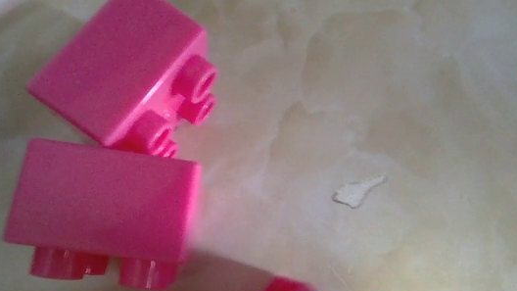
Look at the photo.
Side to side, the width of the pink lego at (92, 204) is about 3.1 centimetres.
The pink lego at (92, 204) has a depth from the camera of 6.8 centimetres.
